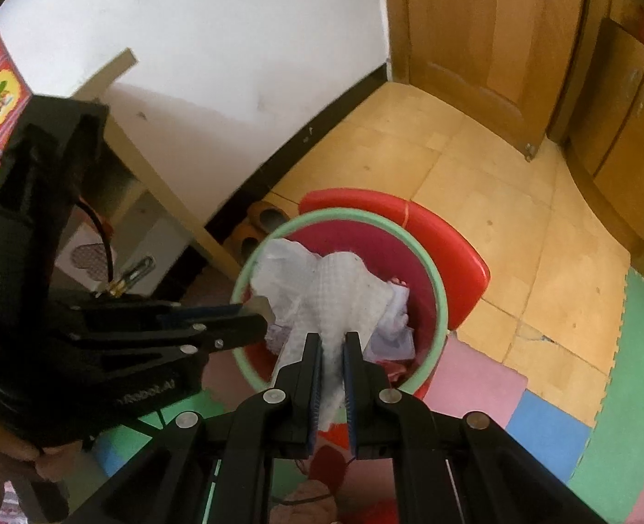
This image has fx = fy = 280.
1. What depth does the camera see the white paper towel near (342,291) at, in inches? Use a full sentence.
The white paper towel near (342,291) has a depth from the camera of 4.8 in.
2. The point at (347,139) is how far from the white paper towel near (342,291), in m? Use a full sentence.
The actual distance between the white paper towel near (342,291) and the point at (347,139) is close to 1.148 m.
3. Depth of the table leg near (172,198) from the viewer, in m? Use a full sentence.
Looking through the camera, the table leg near (172,198) is about 0.368 m away.
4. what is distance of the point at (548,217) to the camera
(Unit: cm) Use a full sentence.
Measured from the camera, the point at (548,217) is 78.7 cm away.
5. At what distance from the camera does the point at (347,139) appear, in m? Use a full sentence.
The point at (347,139) appears at a camera distance of 1.131 m.
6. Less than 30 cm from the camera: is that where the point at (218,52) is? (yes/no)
No.
